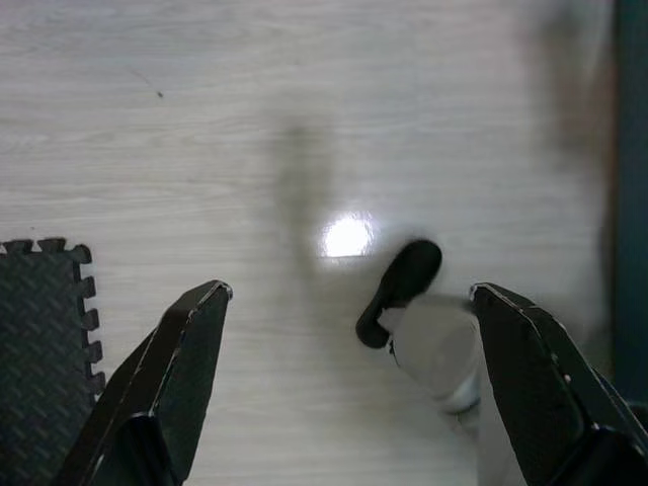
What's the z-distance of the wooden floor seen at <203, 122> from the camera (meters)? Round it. 0.62 meters, roughly.
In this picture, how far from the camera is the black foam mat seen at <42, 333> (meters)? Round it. Approximately 0.60 meters.
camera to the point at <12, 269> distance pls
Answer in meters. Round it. The point at <12, 269> sits about 0.59 meters away.
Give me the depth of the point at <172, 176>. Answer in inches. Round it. Around 25 inches.
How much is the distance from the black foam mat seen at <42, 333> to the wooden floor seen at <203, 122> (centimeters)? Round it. Around 39 centimeters.
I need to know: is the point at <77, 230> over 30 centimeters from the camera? yes
